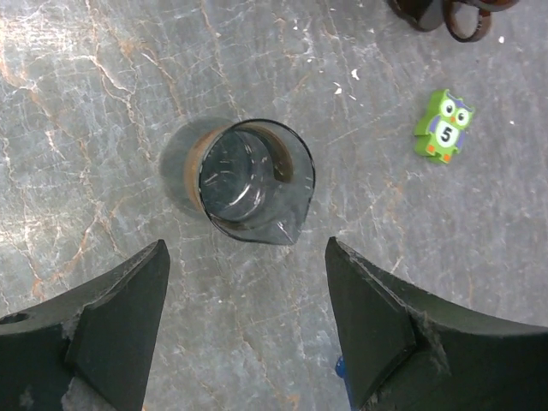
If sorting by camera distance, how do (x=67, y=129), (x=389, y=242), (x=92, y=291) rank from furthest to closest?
1. (x=389, y=242)
2. (x=67, y=129)
3. (x=92, y=291)

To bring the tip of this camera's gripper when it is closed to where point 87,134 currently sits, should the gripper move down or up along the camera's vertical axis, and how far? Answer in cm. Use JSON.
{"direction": "up", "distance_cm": 7.5}

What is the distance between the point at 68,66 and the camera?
0.275 m

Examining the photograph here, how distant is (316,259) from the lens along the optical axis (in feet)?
1.279

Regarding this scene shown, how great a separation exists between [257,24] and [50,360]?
1.075 feet

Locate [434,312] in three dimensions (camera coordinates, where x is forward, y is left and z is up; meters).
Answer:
(0.078, -0.033, -0.022)

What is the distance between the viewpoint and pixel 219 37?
31.7 cm

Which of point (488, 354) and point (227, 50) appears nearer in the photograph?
point (488, 354)

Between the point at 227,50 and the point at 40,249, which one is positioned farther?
the point at 227,50

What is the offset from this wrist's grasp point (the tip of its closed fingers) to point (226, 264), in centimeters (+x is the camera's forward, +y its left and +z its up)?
(20.3, 3.5, -3.9)

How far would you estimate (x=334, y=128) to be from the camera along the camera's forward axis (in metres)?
0.374

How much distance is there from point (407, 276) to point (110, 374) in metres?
0.410

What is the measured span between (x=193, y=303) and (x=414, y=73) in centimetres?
32.9

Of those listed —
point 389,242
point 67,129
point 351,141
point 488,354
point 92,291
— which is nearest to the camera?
point 488,354

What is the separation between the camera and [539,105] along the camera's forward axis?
1.587 ft

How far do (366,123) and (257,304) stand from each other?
216mm

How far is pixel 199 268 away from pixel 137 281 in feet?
0.797

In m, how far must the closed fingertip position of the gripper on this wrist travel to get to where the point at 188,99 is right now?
0.207

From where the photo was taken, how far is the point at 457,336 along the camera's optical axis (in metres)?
0.057

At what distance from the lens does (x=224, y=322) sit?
1.183 ft

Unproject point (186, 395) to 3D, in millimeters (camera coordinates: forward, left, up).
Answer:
(356, 86, -186)

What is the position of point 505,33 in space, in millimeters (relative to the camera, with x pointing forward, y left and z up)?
(443, -267, 199)

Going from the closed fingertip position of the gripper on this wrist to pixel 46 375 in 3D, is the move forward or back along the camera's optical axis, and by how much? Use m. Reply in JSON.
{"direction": "back", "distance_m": 0.092}

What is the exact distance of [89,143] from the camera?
289mm

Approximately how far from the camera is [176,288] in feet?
1.103

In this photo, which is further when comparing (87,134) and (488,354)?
(87,134)

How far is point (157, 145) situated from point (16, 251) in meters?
0.141
